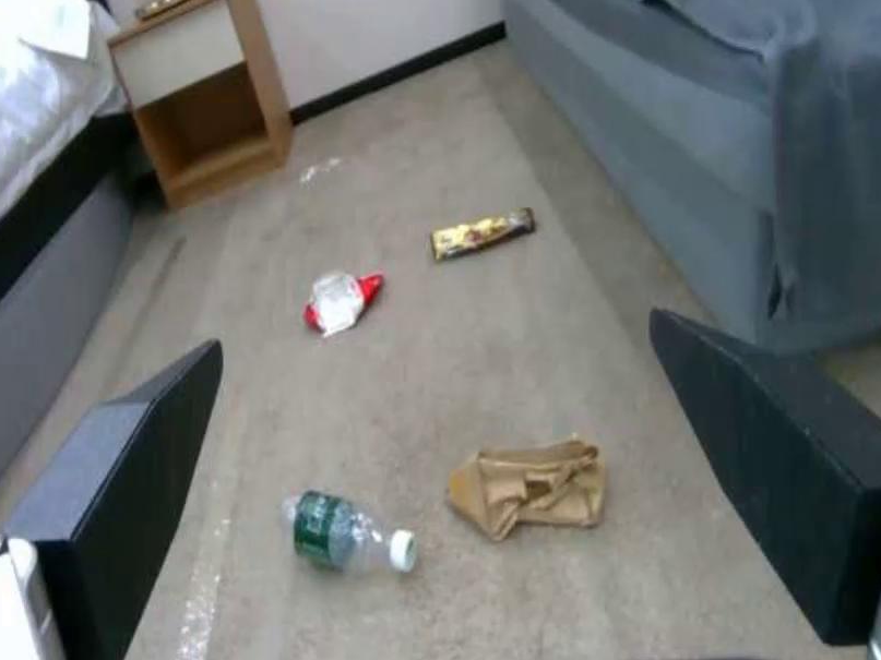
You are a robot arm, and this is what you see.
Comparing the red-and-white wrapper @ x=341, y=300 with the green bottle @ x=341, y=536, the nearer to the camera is the green bottle.
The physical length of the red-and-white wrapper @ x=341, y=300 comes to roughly twelve centimetres.
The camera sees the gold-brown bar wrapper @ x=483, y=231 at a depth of one hundred five centimetres.
